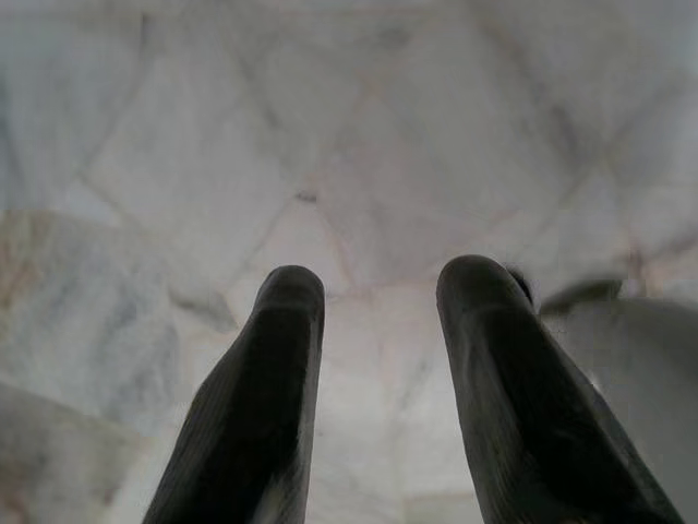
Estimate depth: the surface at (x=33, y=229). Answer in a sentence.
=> The estimated depth of the surface at (x=33, y=229) from the camera is 81.4 cm.
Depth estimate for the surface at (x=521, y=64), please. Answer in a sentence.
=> Seen from the camera, the surface at (x=521, y=64) lies at a depth of 59.9 cm.
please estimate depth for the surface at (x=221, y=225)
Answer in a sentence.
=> By my estimate, the surface at (x=221, y=225) is 70.4 cm from the camera.
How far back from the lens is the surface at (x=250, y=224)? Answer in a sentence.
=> The surface at (x=250, y=224) sits 69.3 cm from the camera.
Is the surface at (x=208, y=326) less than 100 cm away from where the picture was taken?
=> Yes
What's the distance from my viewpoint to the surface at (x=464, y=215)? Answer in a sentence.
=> Seen from the camera, the surface at (x=464, y=215) lies at a depth of 62.6 cm.
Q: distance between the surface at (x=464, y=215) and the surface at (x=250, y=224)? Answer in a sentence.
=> The surface at (x=464, y=215) and the surface at (x=250, y=224) sit about 32.6 cm from each other.
